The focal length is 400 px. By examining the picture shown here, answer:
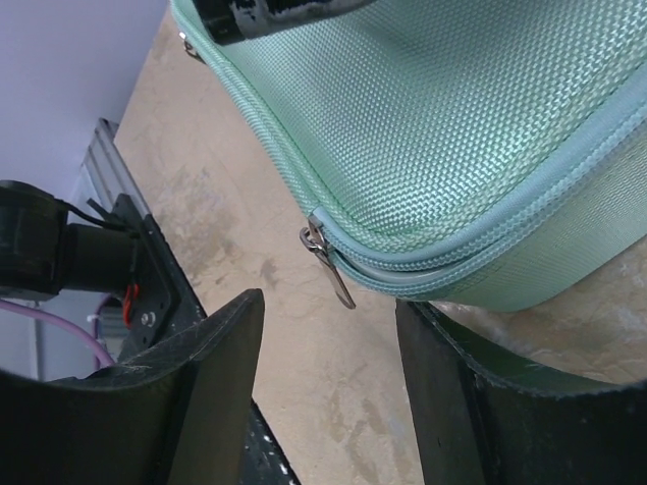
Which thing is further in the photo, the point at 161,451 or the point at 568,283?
the point at 568,283

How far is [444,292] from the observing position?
102mm

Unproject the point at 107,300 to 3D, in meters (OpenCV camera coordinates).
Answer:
(-0.243, 0.065, 0.452)

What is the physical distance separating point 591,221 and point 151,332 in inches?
13.64

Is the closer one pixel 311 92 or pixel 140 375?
pixel 140 375

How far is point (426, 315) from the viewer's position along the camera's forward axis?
0.110 m

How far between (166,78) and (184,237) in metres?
0.210

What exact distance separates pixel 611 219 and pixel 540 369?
0.060 m

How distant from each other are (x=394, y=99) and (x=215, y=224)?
0.252 metres

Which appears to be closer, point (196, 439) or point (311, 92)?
point (196, 439)

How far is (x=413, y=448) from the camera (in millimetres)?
182

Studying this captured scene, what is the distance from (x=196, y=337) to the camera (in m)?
0.096

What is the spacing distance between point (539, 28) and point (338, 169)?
5.8 centimetres

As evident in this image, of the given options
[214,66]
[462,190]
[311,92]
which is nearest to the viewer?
[462,190]

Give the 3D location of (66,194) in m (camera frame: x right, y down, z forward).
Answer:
(-0.396, -0.075, 0.620)

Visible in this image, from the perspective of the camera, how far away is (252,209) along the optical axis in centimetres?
30.1

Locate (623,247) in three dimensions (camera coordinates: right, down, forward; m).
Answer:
(0.103, 0.002, 0.134)

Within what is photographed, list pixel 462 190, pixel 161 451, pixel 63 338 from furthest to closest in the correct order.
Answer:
pixel 63 338 → pixel 462 190 → pixel 161 451

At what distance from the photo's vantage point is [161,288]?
1.163ft

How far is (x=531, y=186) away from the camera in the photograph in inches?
3.15

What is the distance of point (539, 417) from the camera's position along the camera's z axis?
48 mm

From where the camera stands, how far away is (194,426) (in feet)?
0.249

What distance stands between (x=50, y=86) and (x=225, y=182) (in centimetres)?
37.9
